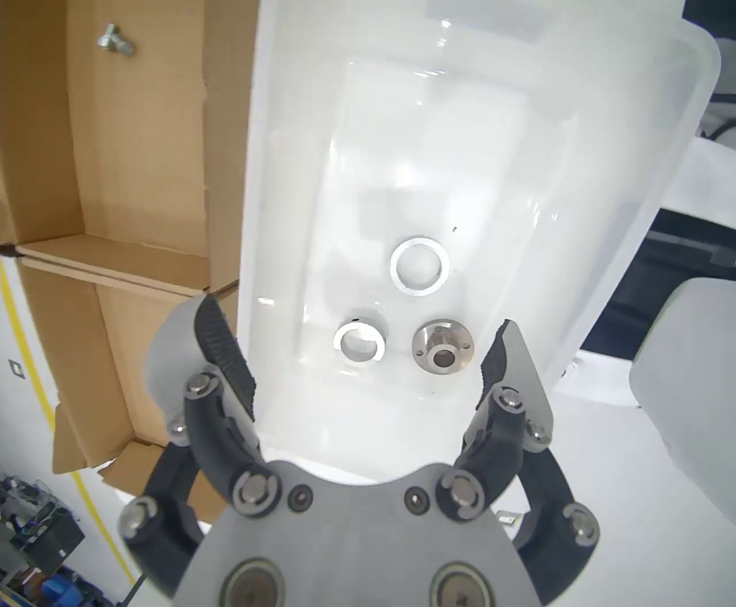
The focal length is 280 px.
Is the flanged hub near 443,351 nearer than 50 cm to the camera or not? (yes/no)
Answer: yes
Tell me the distance from the camera to the thicker collar near 359,344. Measure in centimetres. A rough figure will do.
Answer: about 27 cm
Which object lies further away from the lens, the point at 387,402 or the point at 483,218?
Answer: the point at 387,402
What distance is the point at 186,464 from the camera at? Measure in centimetres. A rough figure will do.
Answer: about 8 cm
how far away is the point at 196,146 from the camera in this shot
Measure in centimetres. A rough figure will do.
Answer: about 23 cm
